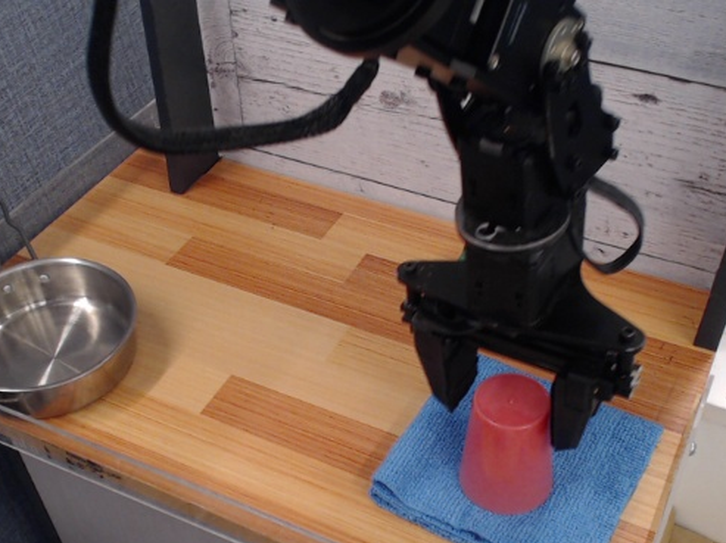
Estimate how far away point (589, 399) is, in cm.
34.3
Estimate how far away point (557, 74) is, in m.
0.257
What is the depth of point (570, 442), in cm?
36.8
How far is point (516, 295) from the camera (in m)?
0.329
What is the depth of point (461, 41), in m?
0.231
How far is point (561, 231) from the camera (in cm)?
30.9
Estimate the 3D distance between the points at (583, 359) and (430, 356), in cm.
6.7
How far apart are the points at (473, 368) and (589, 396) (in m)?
0.076
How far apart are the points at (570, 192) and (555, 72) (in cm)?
5.1
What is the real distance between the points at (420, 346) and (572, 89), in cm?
14.0
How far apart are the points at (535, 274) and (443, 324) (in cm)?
6.1
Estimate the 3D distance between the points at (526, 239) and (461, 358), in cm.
9.7
